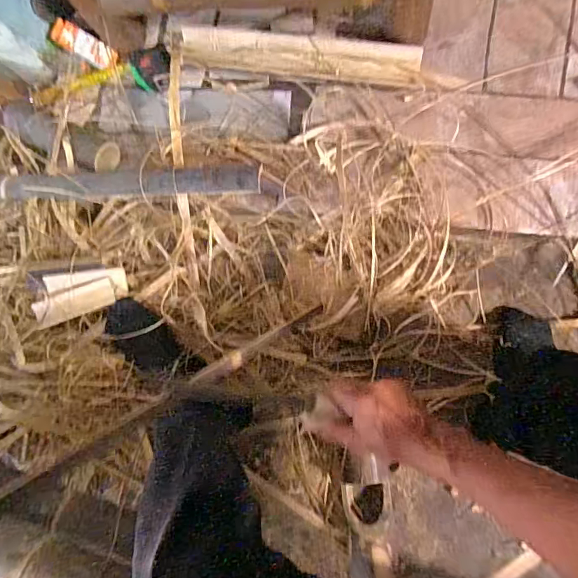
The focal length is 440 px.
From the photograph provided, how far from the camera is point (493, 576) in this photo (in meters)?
0.720

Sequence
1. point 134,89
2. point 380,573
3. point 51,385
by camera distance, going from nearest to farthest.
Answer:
point 380,573 < point 51,385 < point 134,89

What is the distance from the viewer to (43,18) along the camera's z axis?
0.809 metres

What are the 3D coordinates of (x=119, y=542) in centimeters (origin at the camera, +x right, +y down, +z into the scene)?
(-20.2, 30.3, 52.9)

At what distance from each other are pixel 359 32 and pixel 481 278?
476 mm

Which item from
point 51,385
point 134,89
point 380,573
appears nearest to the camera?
point 380,573

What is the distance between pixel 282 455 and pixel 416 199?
50.1 cm

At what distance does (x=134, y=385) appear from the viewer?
798 millimetres

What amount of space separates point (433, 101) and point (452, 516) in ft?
2.316

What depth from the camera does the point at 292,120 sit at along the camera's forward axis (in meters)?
0.828

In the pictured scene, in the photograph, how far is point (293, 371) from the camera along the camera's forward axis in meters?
0.778

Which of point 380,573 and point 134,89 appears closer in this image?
point 380,573

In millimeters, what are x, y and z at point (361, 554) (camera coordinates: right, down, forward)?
(115, 422, 704)

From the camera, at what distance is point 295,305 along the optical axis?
778 mm

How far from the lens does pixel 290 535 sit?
0.779m

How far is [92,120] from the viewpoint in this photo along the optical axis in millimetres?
890

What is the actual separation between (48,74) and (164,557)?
887 mm

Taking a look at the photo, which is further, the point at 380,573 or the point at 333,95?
the point at 333,95

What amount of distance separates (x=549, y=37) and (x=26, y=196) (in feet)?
3.151

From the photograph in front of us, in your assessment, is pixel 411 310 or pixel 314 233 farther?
pixel 314 233

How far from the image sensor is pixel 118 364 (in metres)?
0.789

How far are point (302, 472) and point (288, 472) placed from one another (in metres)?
0.026

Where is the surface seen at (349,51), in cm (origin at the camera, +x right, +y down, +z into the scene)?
(10.7, -41.8, 77.8)
